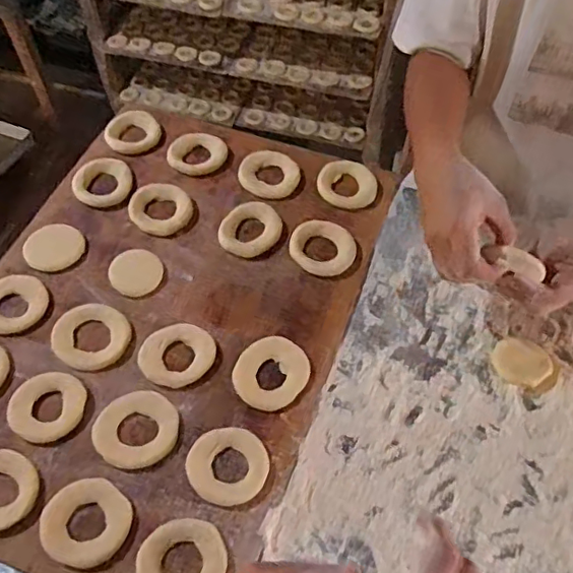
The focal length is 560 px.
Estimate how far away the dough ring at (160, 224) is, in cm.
74.1
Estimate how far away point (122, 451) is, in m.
0.581
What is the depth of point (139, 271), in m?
0.691
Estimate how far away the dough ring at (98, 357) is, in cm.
64.3
